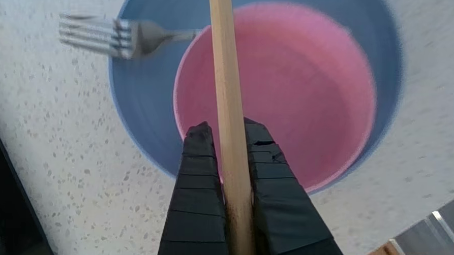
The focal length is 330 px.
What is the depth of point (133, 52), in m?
0.224
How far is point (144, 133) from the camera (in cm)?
22.6
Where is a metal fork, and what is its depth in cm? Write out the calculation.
Location: (125, 39)
Edge pixels: (127, 59), (130, 20)
Apparent size = sqrt((130 - 127)^2 + (59 - 20)^2) = 39 px
Physical size ≈ 2.5 cm
Depth = focal length * physical size / apparent size = 330 * 2.5 / 39 = 21.2 cm
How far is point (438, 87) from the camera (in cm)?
25.7
